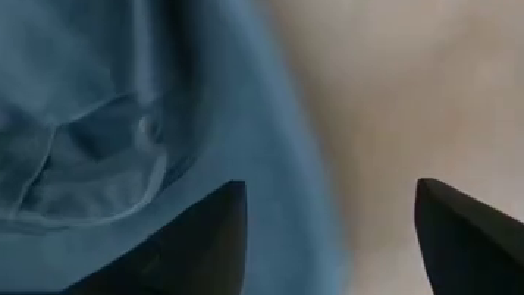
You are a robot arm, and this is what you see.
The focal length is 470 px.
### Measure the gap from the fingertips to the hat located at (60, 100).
11.5 cm

